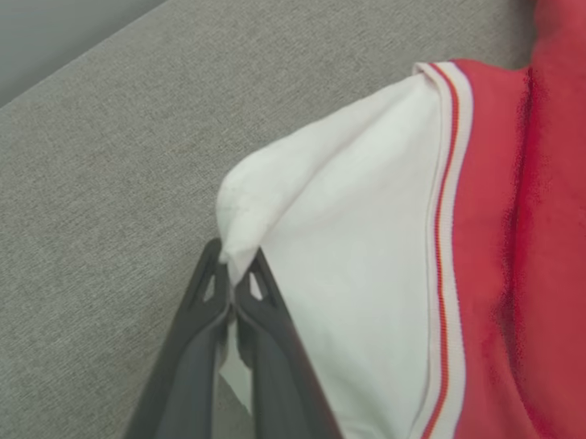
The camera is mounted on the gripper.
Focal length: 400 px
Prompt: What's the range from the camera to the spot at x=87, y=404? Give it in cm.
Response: 15.4 centimetres

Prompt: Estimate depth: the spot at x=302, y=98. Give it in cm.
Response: 20.8 centimetres

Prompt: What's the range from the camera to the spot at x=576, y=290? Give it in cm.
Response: 17.5 centimetres

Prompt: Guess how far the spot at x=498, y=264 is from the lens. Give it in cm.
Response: 18.2 centimetres

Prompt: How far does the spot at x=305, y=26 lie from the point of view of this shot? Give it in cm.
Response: 22.6 centimetres

